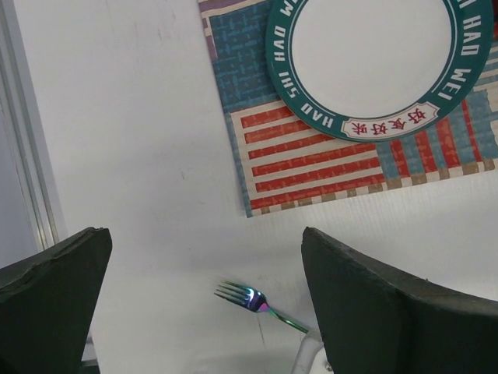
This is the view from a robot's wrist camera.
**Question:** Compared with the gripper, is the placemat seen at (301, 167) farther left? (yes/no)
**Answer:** No

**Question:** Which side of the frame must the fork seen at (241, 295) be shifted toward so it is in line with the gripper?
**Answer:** Left

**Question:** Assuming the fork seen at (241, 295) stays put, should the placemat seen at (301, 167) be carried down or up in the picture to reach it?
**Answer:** Down

